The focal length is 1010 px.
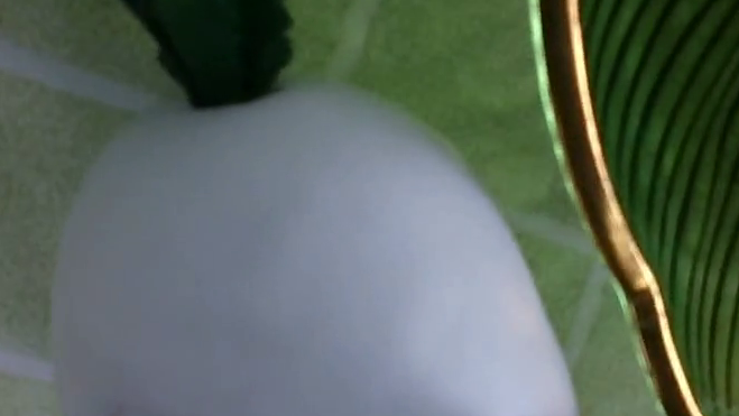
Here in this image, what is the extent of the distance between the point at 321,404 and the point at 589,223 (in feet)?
0.192

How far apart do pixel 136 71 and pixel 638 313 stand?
3.07 inches

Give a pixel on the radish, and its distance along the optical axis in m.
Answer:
(316, 360), 0.094 m

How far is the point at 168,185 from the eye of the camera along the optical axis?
10.2 cm

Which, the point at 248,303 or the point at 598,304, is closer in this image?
the point at 248,303

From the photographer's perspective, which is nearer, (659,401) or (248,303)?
(248,303)

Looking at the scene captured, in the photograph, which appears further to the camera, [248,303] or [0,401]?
[0,401]

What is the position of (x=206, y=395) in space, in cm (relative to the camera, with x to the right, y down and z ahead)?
(-1.5, 1.8, 9.5)

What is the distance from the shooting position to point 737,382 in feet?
0.503

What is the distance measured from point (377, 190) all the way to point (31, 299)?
5.1cm

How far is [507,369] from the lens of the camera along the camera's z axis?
98mm

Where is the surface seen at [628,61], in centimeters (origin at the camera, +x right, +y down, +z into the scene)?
(3.2, -1.8, 12.8)

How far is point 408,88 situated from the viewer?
0.125 m

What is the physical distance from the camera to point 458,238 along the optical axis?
102 mm

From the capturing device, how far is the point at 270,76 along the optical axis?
119mm

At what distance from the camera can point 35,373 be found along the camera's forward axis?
13.0 centimetres

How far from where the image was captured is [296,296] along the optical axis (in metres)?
0.095

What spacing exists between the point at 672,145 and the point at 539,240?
0.069ft
